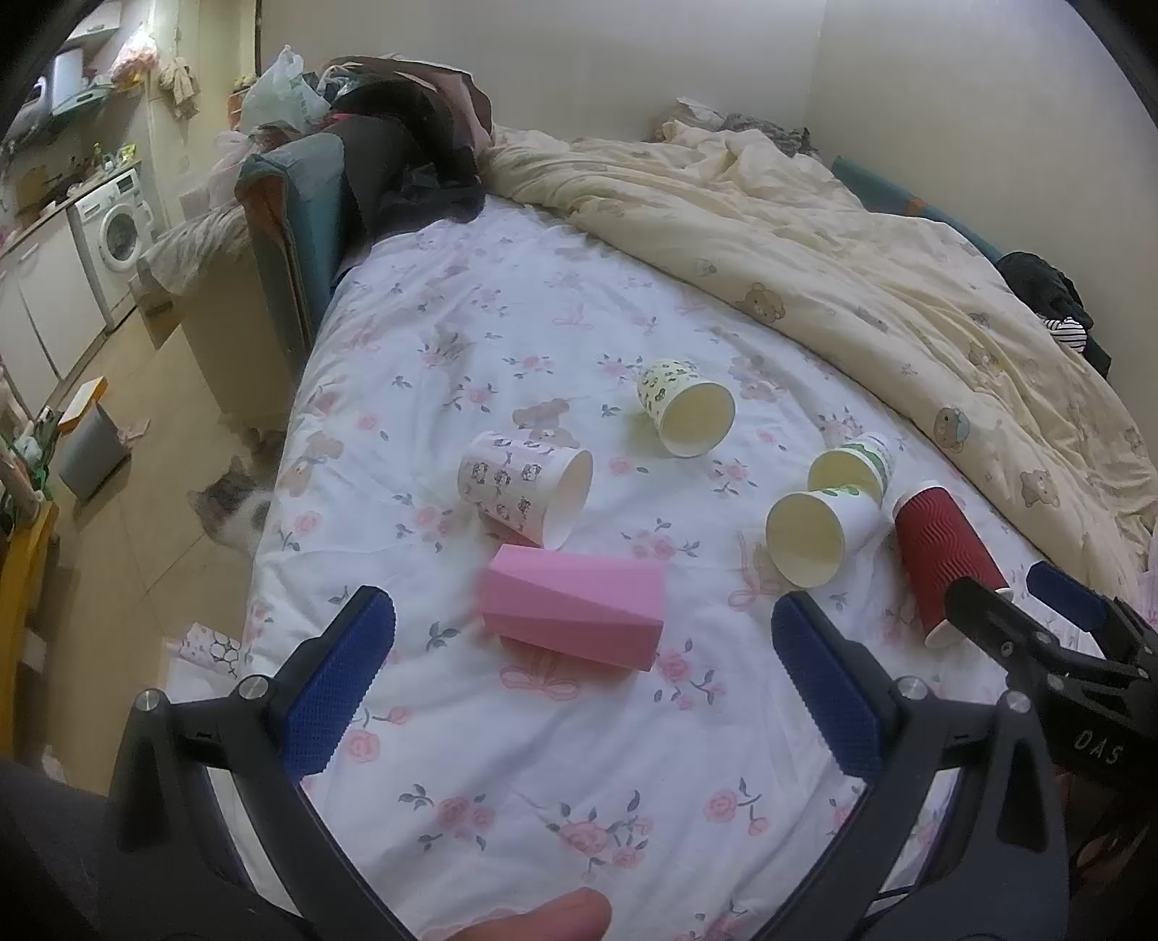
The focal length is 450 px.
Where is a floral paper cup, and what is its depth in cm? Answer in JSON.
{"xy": [528, 485], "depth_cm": 26.0}
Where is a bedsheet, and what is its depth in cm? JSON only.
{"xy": [492, 776], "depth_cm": 18.8}
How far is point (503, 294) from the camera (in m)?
0.501
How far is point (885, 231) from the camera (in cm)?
69.2
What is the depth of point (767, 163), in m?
0.894
